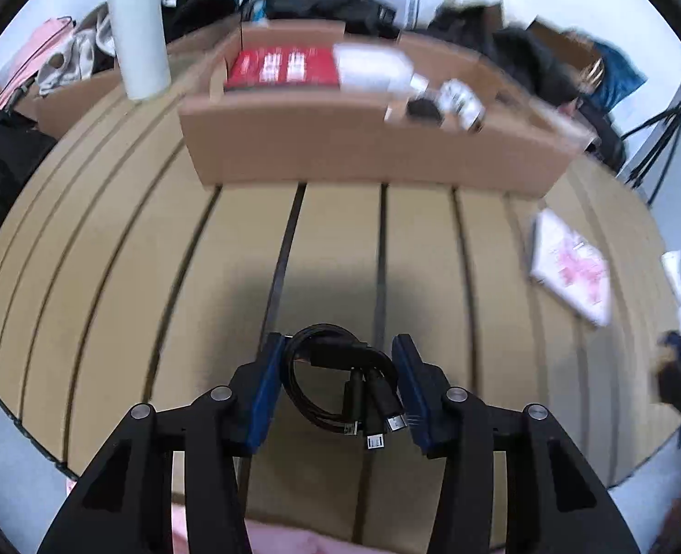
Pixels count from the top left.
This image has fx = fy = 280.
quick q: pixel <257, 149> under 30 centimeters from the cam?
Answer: Yes.
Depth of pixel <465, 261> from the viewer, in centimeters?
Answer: 17.7
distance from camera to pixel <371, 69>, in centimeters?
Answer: 23.6
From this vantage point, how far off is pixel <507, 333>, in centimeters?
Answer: 15.7
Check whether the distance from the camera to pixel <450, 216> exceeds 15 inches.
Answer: No.
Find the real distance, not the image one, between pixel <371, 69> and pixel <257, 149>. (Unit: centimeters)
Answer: 18.1
